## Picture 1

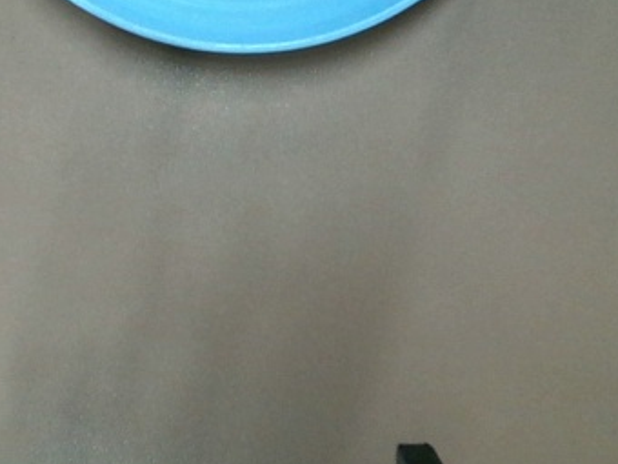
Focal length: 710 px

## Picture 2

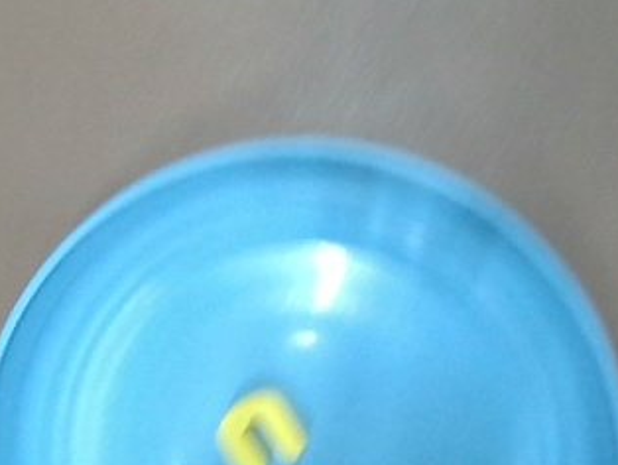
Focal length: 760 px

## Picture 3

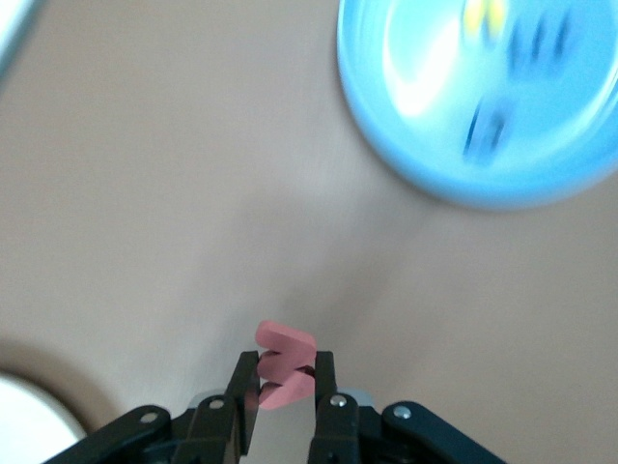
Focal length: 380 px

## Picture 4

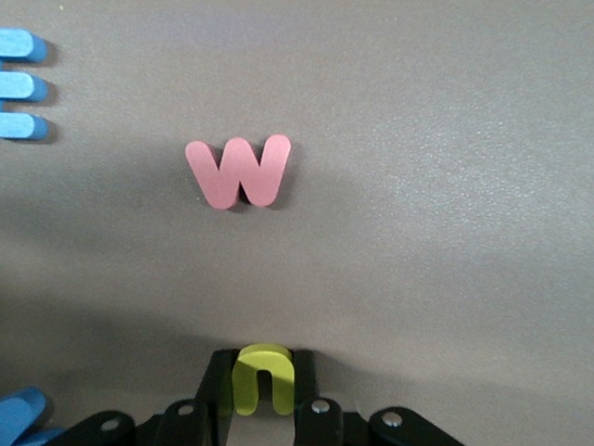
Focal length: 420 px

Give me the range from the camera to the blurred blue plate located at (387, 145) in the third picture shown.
21.9 centimeters
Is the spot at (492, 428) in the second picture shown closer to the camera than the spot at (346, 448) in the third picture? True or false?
false
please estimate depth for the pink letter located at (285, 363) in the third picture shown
14.4 centimeters
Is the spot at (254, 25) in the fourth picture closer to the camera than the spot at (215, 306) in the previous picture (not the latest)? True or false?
true
